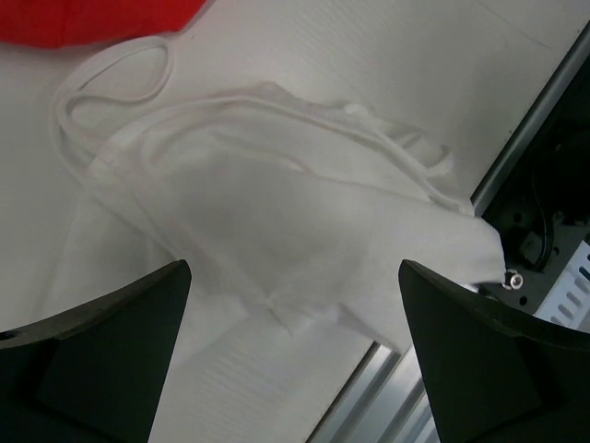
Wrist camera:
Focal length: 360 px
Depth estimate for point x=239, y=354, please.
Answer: 0.212 m
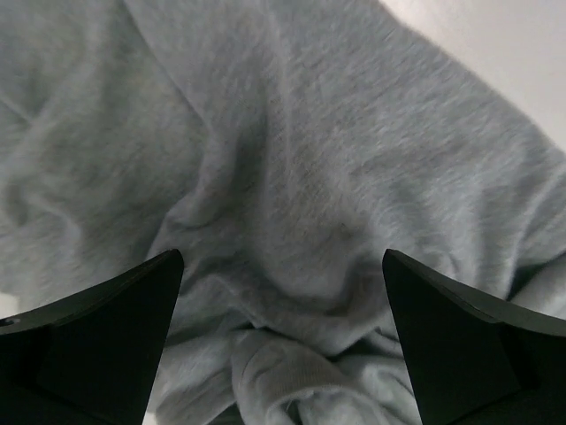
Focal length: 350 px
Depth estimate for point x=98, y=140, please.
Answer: 0.156 m
